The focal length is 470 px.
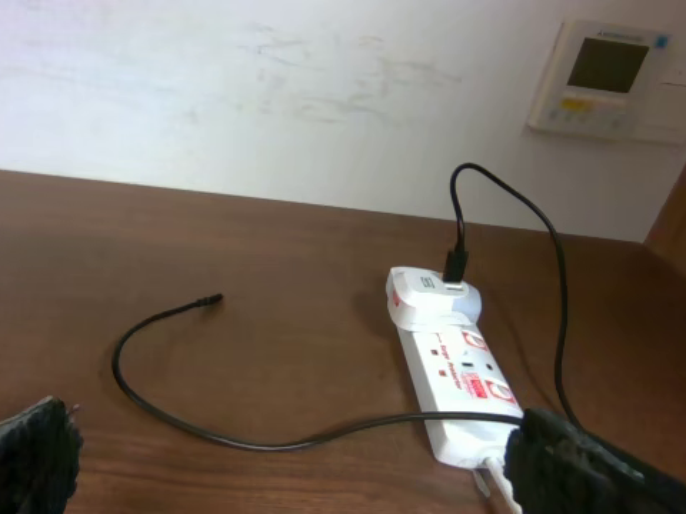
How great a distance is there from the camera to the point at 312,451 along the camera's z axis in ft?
0.949

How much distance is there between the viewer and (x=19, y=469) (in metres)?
0.072

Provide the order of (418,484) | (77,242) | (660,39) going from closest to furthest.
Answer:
(418,484) < (77,242) < (660,39)

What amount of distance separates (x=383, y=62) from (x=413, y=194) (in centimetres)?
17.7

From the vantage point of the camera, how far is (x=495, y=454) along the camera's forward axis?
298 mm

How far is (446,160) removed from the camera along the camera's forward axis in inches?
24.51

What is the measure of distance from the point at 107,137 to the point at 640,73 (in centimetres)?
65.1

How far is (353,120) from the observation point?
582 millimetres

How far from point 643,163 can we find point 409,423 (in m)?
0.541

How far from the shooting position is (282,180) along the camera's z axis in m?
0.608

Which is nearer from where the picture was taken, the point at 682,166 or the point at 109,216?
the point at 109,216

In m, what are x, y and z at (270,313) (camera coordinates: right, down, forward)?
(-0.064, 0.049, 0.403)

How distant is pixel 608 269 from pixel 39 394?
643 millimetres

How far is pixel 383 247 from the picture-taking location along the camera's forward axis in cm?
55.4

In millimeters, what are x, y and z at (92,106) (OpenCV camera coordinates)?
(-303, -183, 531)

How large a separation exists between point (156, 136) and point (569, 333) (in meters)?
0.512

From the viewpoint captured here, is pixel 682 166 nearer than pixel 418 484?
No

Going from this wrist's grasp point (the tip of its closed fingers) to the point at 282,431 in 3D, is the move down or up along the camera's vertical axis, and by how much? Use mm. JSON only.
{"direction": "down", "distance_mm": 79}

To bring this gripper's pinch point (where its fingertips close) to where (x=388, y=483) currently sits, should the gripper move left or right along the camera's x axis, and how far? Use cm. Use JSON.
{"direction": "right", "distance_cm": 3.6}

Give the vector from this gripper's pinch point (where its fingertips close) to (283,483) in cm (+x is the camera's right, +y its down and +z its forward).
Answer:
(-2.5, 9.7, 17.2)

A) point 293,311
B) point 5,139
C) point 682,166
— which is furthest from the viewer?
point 682,166

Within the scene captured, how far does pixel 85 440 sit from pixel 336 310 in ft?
0.755

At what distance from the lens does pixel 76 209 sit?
0.500 meters

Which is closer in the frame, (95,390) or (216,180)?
(95,390)

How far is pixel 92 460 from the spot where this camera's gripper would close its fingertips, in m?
0.221

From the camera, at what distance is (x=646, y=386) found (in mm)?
421

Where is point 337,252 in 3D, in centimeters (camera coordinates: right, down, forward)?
(-0.7, -0.6, 52.6)
